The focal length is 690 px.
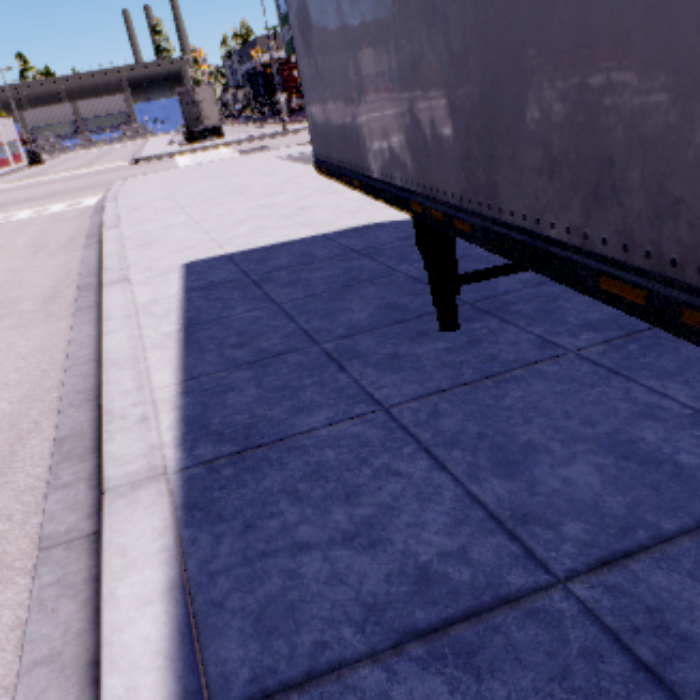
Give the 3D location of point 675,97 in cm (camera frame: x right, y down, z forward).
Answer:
(83, -63, 181)

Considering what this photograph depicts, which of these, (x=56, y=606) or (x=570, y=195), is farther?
(x=56, y=606)

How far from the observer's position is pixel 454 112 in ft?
11.0

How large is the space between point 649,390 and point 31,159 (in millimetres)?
74804

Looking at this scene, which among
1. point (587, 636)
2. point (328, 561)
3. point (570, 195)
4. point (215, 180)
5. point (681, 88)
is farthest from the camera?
point (215, 180)

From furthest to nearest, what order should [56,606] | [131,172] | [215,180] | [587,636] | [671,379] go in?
[131,172]
[215,180]
[671,379]
[56,606]
[587,636]

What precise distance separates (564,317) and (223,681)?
351 cm

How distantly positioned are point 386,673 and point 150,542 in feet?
4.43

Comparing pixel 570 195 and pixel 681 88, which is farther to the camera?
pixel 570 195

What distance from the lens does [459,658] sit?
2.06 m

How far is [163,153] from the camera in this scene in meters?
41.6

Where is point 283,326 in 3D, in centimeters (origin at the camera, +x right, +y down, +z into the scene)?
(-54, -16, 573)

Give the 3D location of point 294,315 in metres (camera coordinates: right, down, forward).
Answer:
(-0.47, -0.26, 5.97)

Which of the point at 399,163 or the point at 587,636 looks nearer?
the point at 587,636

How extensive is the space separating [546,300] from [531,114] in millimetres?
2775

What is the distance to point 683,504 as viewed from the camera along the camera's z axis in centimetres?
260

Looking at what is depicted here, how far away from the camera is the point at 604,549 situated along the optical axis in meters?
2.43

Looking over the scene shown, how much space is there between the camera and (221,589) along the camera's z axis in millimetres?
2598

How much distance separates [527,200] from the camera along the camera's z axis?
109 inches

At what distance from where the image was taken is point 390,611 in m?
2.32

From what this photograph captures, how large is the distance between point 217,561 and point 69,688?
71cm

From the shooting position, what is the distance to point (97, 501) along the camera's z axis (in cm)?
385

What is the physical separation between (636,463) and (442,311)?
218cm
